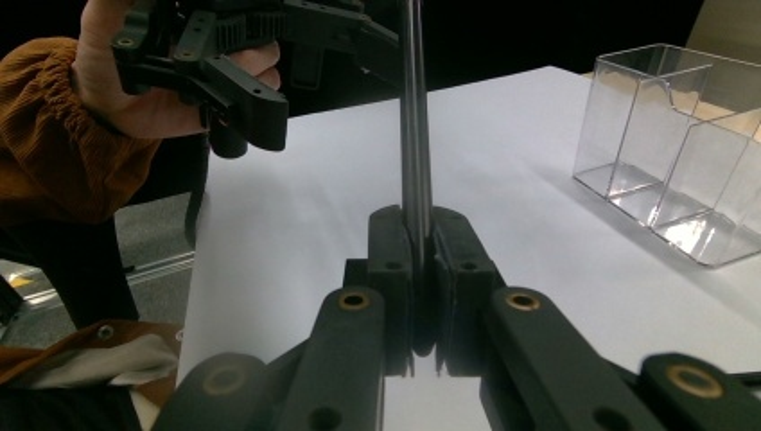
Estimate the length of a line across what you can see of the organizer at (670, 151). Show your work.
Actual size ≈ 14.3 cm
Opposite edges: (666, 45), (666, 241)
Size in pixels = 241 - 45 = 196 px
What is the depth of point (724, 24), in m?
1.205
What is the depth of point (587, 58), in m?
1.027
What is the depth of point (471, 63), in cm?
91.9
